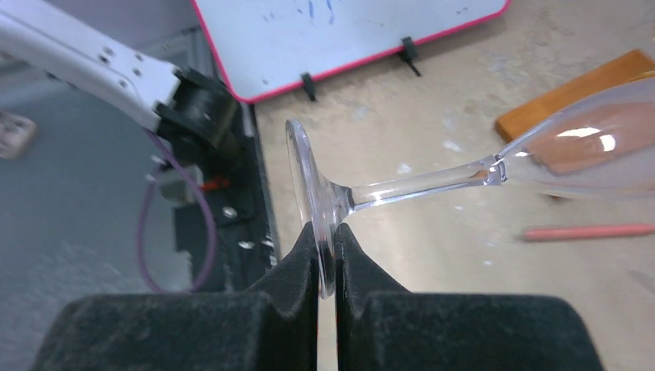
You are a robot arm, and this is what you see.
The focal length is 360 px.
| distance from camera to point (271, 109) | 21.5 inches. |
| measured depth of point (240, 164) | 19.6 inches. |
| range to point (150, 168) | 21.0 inches. |
